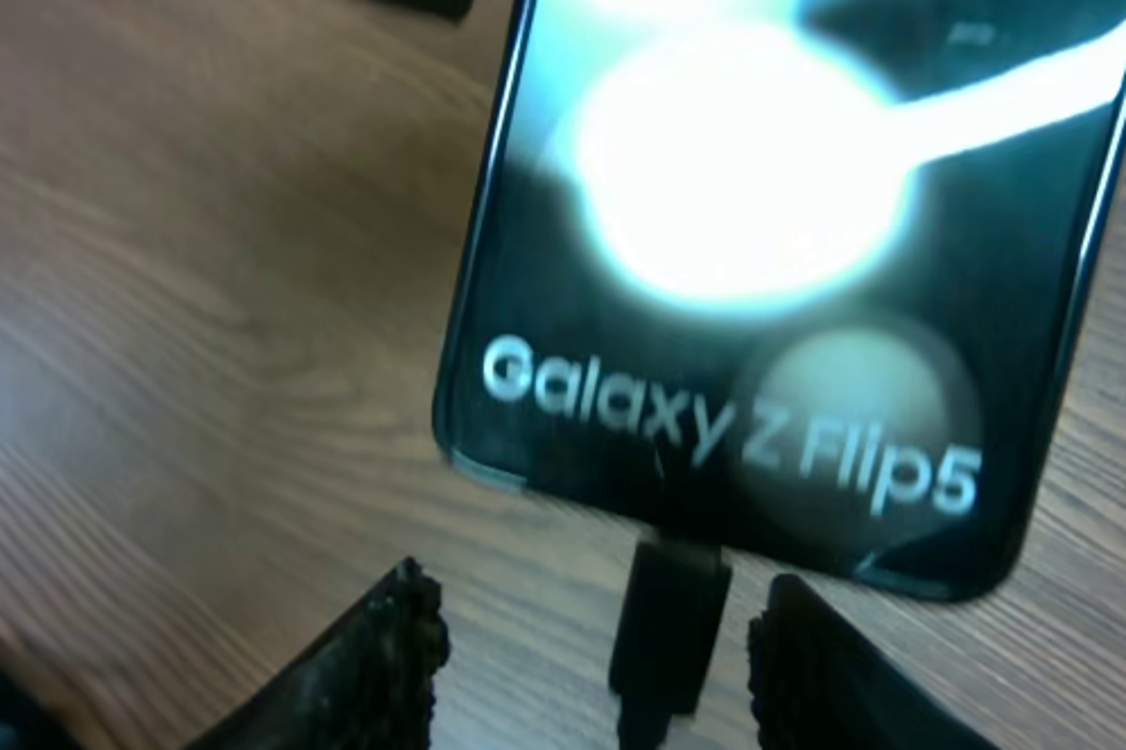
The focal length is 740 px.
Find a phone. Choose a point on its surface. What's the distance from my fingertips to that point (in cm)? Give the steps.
Where the fingertips would meet: at (609, 610), depth ≈ 9.5 cm
Phone: at (810, 116), depth ≈ 8.0 cm
Forward = object depth - fingertip depth = 8.0 - 9.5 = -1.5 cm
Right of the fingertips ≈ 2.2 cm
Down from the fingertips ≈ -5.9 cm
Distance = √(forward² + right² + down²) = √((-1.5)² + 2.2² + (-5.9)²) = 6.5 cm
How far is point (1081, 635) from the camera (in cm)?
28.4
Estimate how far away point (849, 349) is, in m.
0.08
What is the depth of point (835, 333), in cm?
8.0
